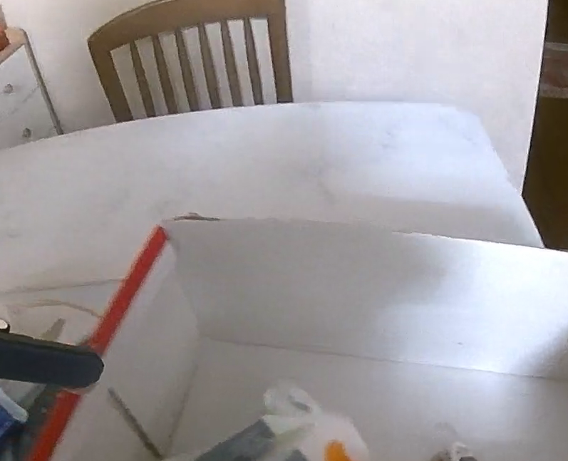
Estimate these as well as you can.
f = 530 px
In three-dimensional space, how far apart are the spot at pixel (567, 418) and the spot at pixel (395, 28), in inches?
43.1
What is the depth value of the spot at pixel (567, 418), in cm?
28.2
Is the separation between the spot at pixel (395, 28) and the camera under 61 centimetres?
No
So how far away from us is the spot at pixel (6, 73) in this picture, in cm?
118.9
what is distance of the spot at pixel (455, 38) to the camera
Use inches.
46.7
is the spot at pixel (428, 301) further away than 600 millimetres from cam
No
